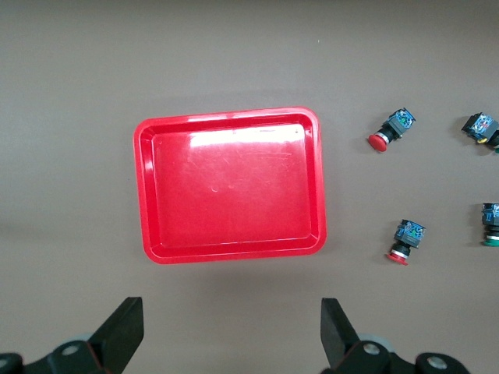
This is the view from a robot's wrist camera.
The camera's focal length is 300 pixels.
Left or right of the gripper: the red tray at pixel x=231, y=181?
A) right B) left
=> B) left
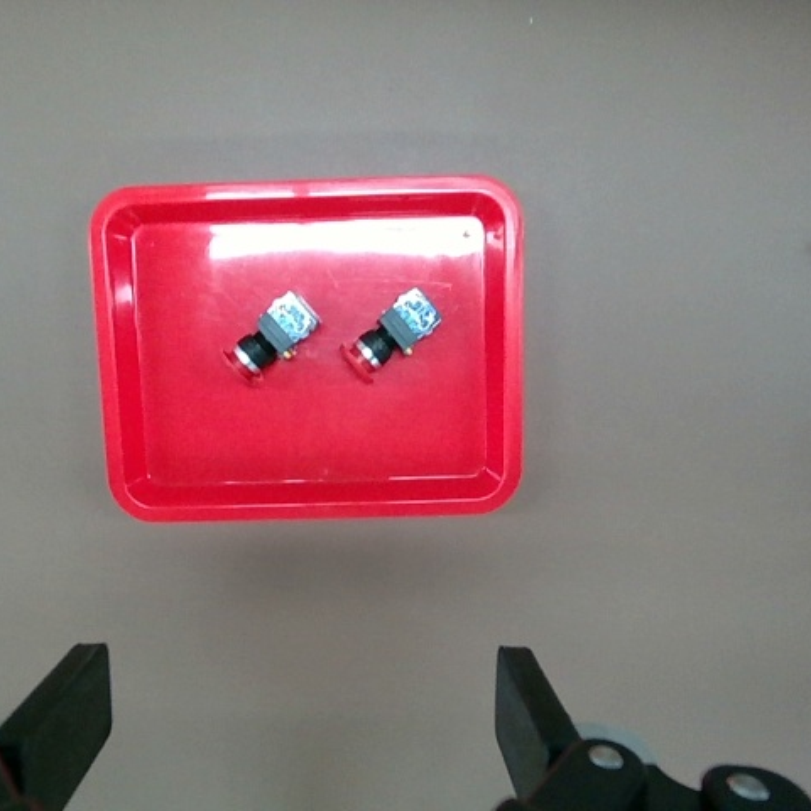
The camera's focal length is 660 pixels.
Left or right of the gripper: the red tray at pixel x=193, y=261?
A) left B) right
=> A) left
